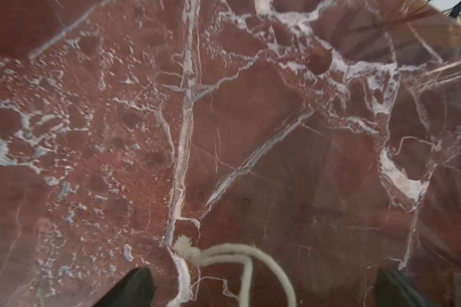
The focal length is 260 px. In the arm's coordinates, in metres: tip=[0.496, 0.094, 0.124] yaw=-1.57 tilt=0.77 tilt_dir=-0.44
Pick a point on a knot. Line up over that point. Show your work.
Knot: pixel (185, 248)
Going straight down, the gripper lands at: (211, 238)
Offset right in the picture ≈ -0.018 m
Offset up in the picture ≈ -0.006 m
Picture right, in the arm's axes = (cos(yaw), sin(yaw)) = (cos(-1.57), sin(-1.57)) = (0.001, -1.000)
Picture up, in the arm's axes = (-sin(yaw), cos(yaw)) = (1.000, 0.001)
Move = offset right × picture right + offset up × picture up = -0.018 × (0.001, -1.000) + (-0.006) × (1.000, 0.001) = (-0.006, 0.018) m
Goal = tip + move = (0.496, 0.094) + (-0.006, 0.018) = (0.490, 0.112) m
Distance to move = √((-0.006)² + 0.018²) = 0.019 m
Lined up already (within 0.02 m)? 0.019 < 0.02, so yes
